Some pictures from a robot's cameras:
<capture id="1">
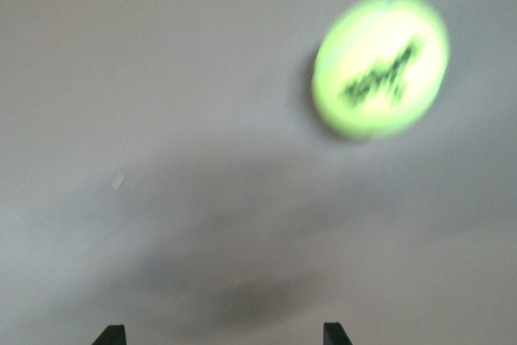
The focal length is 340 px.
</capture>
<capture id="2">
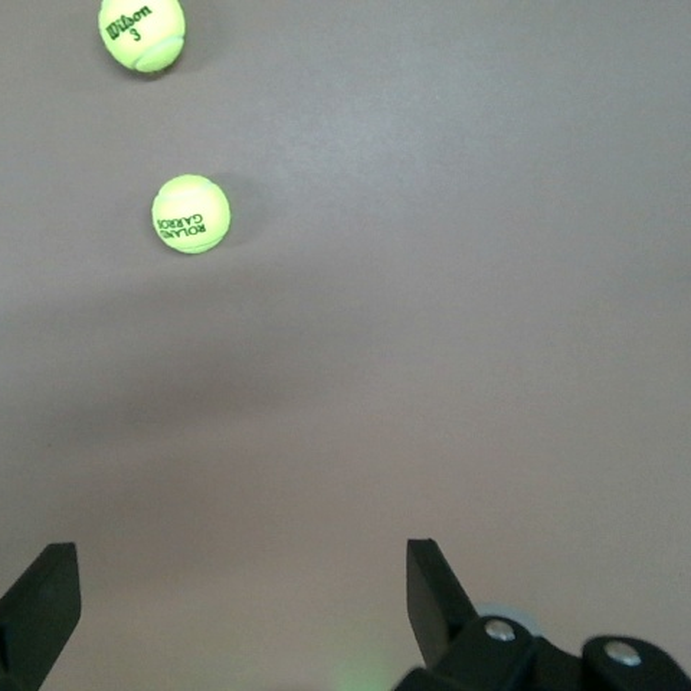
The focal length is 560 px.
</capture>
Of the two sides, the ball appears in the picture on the left.
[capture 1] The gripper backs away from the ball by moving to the left.
